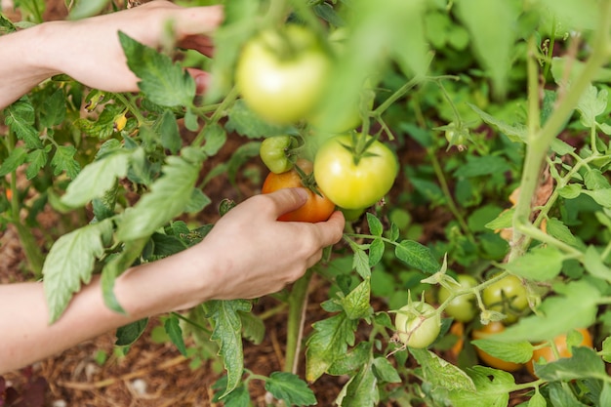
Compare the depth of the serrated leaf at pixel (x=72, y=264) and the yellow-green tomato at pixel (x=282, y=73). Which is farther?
serrated leaf
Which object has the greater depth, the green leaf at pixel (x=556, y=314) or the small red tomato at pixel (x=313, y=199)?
small red tomato
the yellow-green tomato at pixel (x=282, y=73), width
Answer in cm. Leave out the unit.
5.7
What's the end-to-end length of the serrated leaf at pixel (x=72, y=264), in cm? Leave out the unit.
8.1
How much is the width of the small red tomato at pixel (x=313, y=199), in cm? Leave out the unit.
5.7
